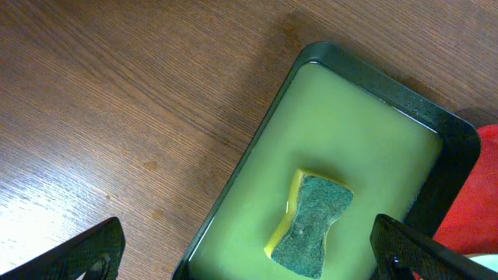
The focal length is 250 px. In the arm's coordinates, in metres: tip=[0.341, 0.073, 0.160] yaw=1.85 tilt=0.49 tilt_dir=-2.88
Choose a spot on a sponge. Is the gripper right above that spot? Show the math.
Sponge: at (312, 225)
Going straight down, the gripper lands at: (246, 179)
Gap right in the picture ≈ 0.062 m
Gap up in the picture ≈ -0.041 m
Picture right, in the arm's axes = (cos(yaw), sin(yaw)) = (cos(1.85), sin(1.85)) = (-0.276, 0.961)
Picture up, in the arm's axes = (-sin(yaw), cos(yaw)) = (-0.961, -0.276)
Move = gap right * picture right + gap up * picture up = 0.062 * (-0.276, 0.961) + (-0.041) * (-0.961, -0.276) = (0.022, 0.071) m
Goal = tip + move = (0.341, 0.073) + (0.022, 0.071) = (0.363, 0.144) m
Length of the move = sqrt(0.022^2 + 0.071^2) = 0.074 m
Lined up (within 0.02 m)? 0.074 >= 0.02, so no
